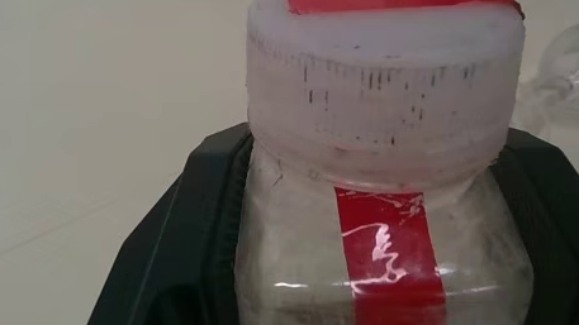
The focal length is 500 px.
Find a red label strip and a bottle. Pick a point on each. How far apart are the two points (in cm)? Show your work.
Red label strip: pixel (400, 312), depth ≈ 6.0 cm
Bottle: pixel (384, 268), depth ≈ 6.1 cm
Difference across the image ≈ 0.5 cm
Depth difference = 6.1 − 6.0 = 0.1 cm
Total distance = √(difference across the image² + depth difference²) = √(0.5² + 0.1²) = 0.5 cm
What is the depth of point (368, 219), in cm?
6.5
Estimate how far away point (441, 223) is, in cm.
6.6
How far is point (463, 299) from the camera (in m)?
0.06
